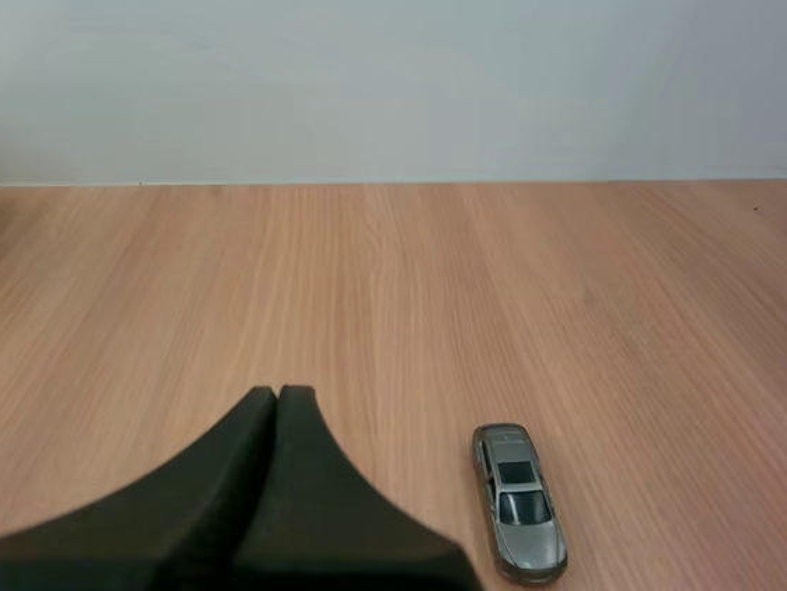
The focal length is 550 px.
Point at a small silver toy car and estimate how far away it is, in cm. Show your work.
Position in the image: (517, 500)
Opposite edges: (485, 510), (549, 496)
Span in pixels = √((549 - 485)² + (510 - 496)²) = 66 px
Real span ≈ 2.6 cm
Distance from the camera = focal length × real span / span in pixels = 550 × 2.6 / 66 = 21.7 cm
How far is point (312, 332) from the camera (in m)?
0.323
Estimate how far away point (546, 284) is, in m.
0.357
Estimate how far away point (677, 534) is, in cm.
22.0
